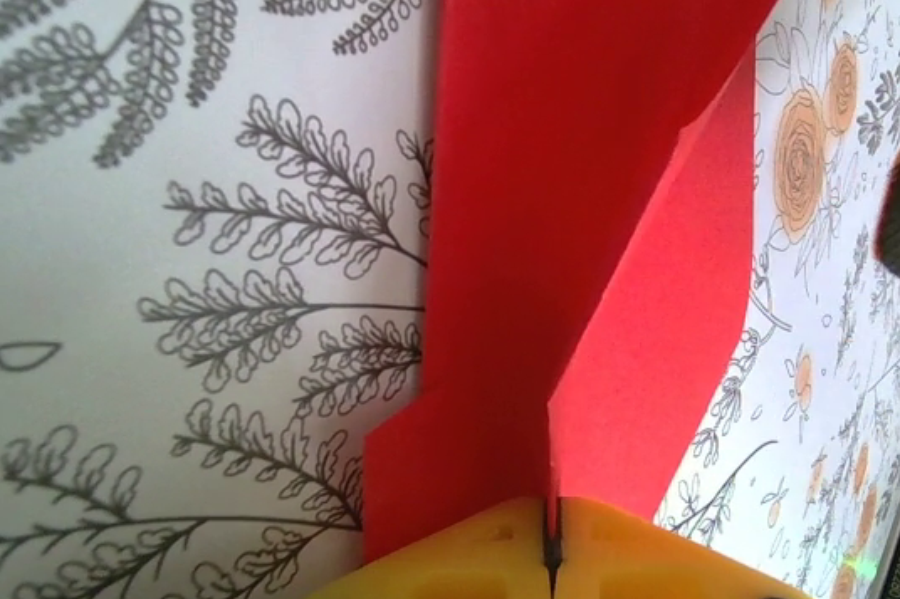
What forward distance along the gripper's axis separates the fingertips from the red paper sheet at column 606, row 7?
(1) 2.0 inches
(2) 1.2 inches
(2) 1.2 inches
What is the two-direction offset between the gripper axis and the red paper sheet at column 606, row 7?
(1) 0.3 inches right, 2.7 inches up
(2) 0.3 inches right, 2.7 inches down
(1) 0.3 inches right, 2.7 inches up
